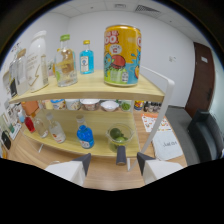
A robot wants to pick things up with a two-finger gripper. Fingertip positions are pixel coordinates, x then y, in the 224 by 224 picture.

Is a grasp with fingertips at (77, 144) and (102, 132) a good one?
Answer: No

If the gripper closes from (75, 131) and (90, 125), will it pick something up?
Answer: Yes

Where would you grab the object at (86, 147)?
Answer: [[71, 129], [93, 128]]

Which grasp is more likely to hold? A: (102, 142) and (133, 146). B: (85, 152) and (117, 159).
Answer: A

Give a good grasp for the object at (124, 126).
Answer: [[103, 140], [133, 145]]

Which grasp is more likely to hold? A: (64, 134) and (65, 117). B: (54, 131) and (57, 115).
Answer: B

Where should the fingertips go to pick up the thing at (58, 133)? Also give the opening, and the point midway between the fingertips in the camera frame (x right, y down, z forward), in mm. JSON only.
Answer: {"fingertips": [[43, 126], [63, 120]], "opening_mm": 66, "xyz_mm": [-159, 29, 194]}

